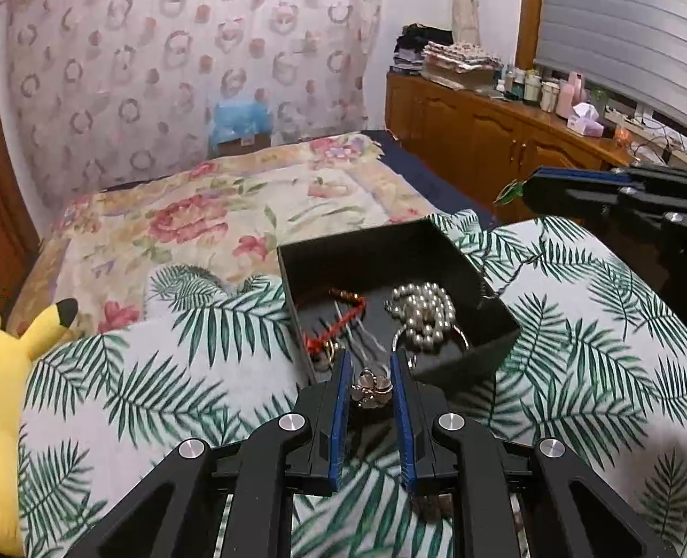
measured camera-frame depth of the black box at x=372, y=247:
25.9 centimeters
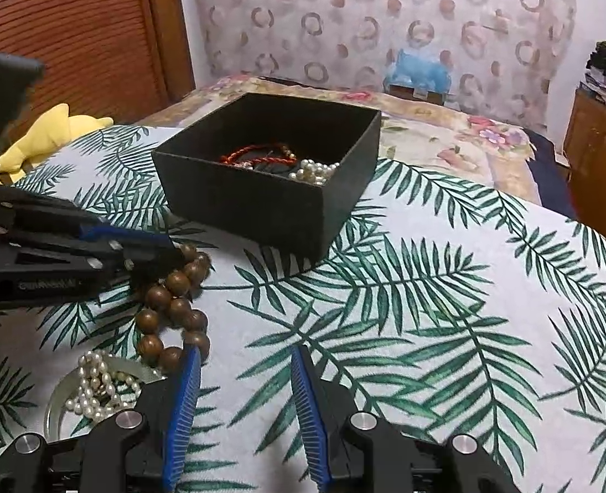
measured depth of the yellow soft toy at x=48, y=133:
55.1 centimeters
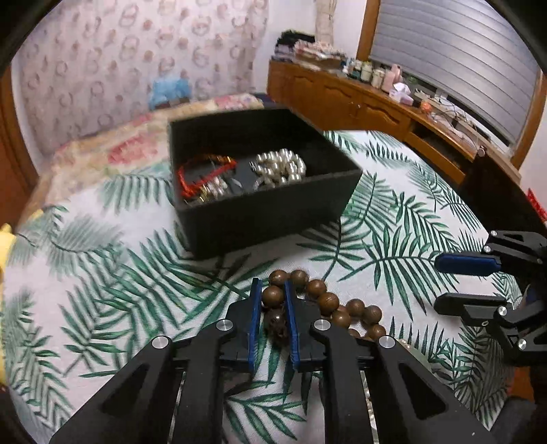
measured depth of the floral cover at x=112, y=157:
69.1 centimeters
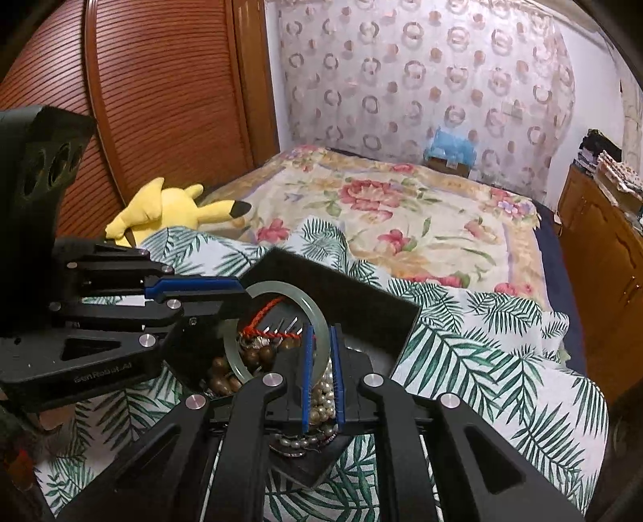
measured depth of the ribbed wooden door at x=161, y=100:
63.3 centimeters
